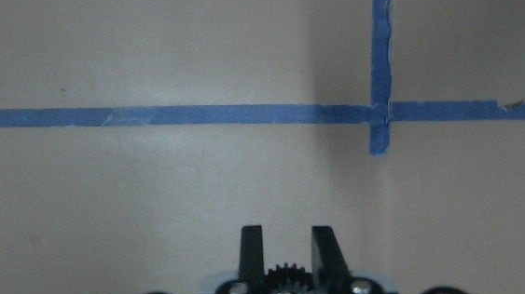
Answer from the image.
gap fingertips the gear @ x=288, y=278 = 0.4 inches
